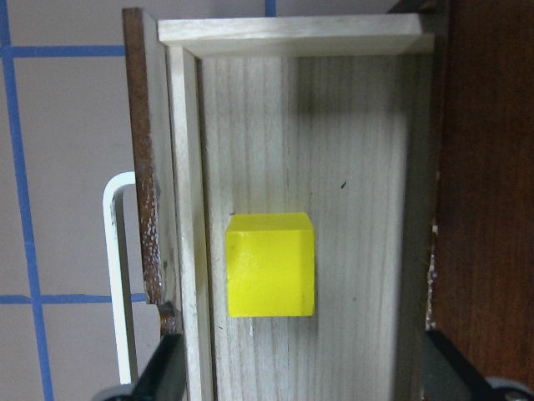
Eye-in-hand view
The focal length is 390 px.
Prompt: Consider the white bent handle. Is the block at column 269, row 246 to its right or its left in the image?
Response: right

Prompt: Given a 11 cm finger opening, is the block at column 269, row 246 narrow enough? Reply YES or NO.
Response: YES

